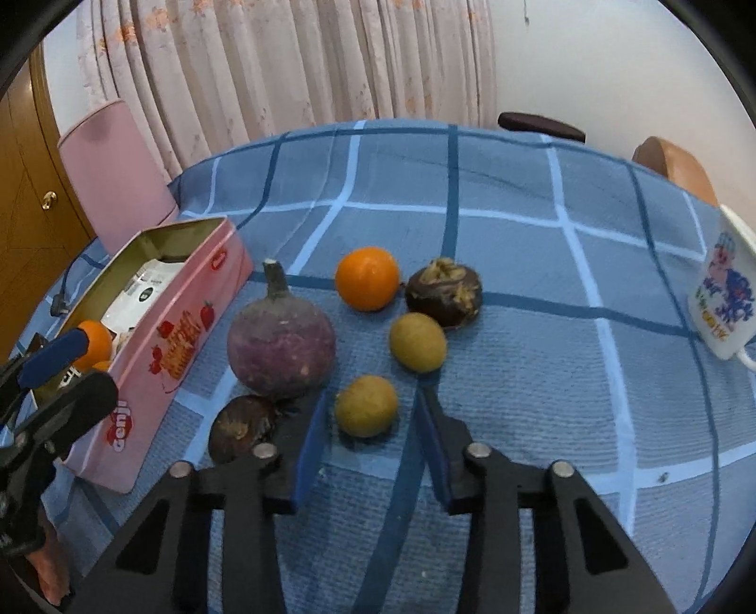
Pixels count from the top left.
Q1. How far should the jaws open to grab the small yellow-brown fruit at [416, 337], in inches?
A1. Around 1.0 inches across.

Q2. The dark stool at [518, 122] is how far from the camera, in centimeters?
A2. Roughly 130.8 centimeters from the viewpoint.

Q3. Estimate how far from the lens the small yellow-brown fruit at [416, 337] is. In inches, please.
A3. Roughly 5.0 inches.

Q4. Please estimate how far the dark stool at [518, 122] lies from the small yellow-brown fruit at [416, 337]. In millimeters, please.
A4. 1959 millimeters or so.

